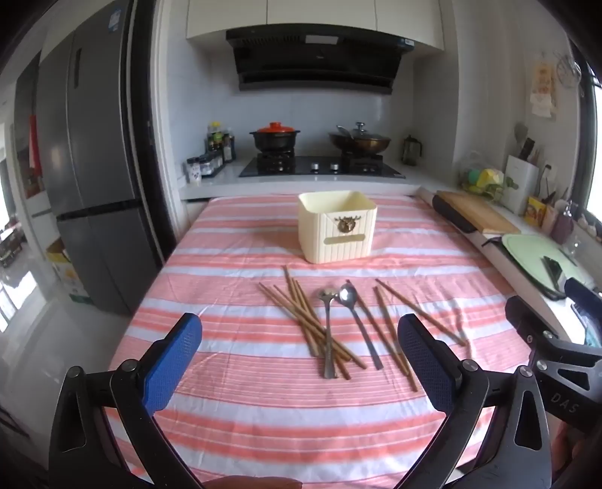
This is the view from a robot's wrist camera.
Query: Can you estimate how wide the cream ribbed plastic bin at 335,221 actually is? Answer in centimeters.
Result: The cream ribbed plastic bin at 335,221 has a width of 17.2 centimeters.
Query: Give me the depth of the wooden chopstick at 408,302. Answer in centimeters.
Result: In this image, the depth of the wooden chopstick at 408,302 is roughly 40.5 centimeters.
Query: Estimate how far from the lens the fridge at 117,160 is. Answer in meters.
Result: From the lens, the fridge at 117,160 is about 0.702 meters away.
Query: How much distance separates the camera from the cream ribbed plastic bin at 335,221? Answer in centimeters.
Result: Seen from the camera, the cream ribbed plastic bin at 335,221 lies at a depth of 46.8 centimeters.
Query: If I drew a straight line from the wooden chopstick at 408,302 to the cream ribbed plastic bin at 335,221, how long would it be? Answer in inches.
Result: distance from the wooden chopstick at 408,302 to the cream ribbed plastic bin at 335,221 is roughly 8.7 inches
